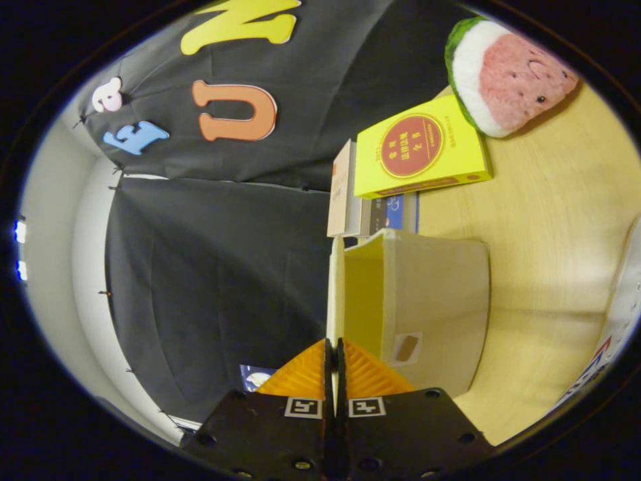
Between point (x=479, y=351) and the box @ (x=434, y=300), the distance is 0.138 m.
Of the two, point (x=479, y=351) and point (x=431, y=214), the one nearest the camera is point (x=479, y=351).
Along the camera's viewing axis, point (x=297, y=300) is 1.024 m out.
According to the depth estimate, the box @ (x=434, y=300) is 0.182 m from the camera.
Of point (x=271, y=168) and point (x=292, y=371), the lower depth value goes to point (x=292, y=371).
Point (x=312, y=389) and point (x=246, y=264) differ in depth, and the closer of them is point (x=312, y=389).
